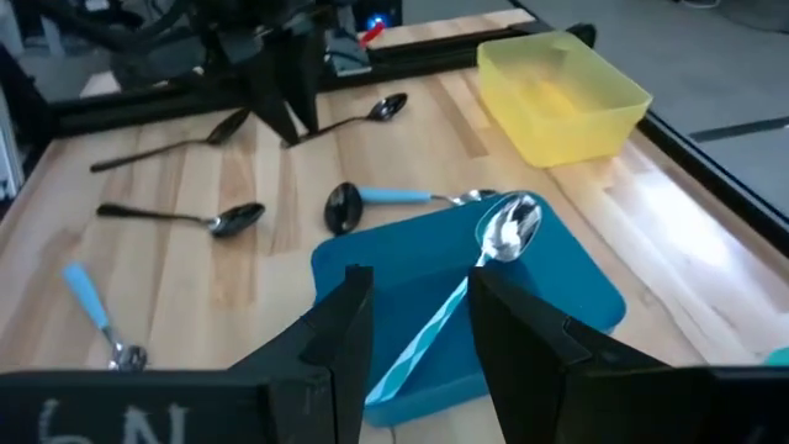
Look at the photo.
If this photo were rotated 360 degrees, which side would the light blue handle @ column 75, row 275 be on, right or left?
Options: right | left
left
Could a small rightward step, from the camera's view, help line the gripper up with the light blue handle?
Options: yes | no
no
